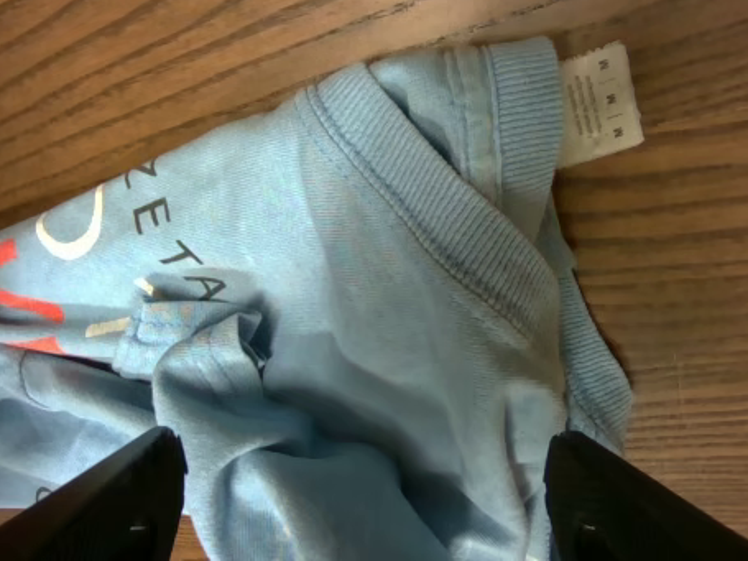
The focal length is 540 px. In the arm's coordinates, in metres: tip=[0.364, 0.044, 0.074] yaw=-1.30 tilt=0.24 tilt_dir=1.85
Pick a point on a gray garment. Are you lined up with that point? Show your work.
Gray garment: pixel (293, 296)
Going straight down, the gripper lands at: (408, 321)
Gap right in the image ≈ -0.038 m
Gap up in the image ≈ -0.007 m, ignoring height (the point only appears above the landing spot because of the viewpoint)
Image right, in the arm's axes = (cos(yaw), sin(yaw)) = (cos(-1.30), sin(-1.30)) = (0.267, -0.964)
Image up, in the arm's axes = (-sin(yaw), cos(yaw)) = (0.964, 0.267)
Move = gap right * image right + gap up * image up = -0.038 * (0.267, -0.964) + (-0.007) * (0.964, 0.267) = (-0.017, 0.035) m
Target = tip + move = (0.364, 0.044) + (-0.017, 0.035) = (0.347, 0.079) m
Length of the move = sqrt((-0.017)^2 + 0.035^2) = 0.039 m
Lined up (within 0.02 m)? 0.039 >= 0.02, so no
